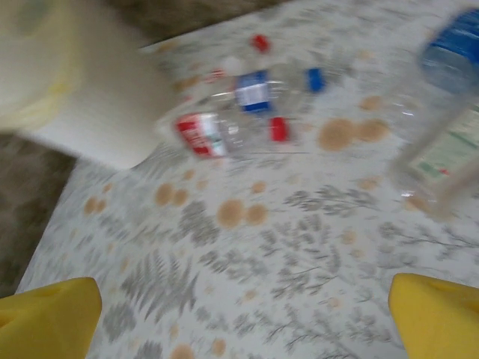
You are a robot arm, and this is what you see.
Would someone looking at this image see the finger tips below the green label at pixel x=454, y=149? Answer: Yes.
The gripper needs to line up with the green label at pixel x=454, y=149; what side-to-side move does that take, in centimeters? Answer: Maybe 17.2 centimeters to the right.
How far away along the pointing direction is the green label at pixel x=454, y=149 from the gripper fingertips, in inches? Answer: Roughly 5.9 inches ahead of the tips.
